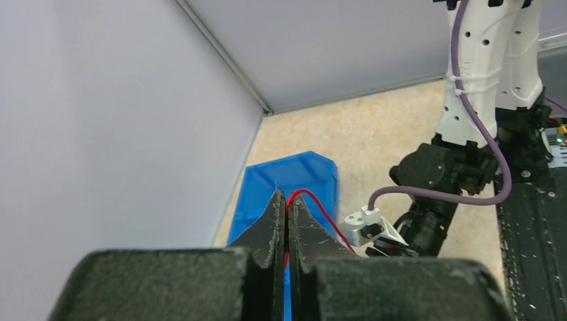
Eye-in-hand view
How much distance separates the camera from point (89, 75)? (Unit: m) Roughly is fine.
0.67 meters

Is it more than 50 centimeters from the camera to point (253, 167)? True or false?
true

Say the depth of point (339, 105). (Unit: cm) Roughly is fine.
94 centimeters

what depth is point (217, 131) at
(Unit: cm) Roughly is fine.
97 centimeters

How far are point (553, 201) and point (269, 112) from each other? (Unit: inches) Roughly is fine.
35 inches

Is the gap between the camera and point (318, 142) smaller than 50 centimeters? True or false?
false

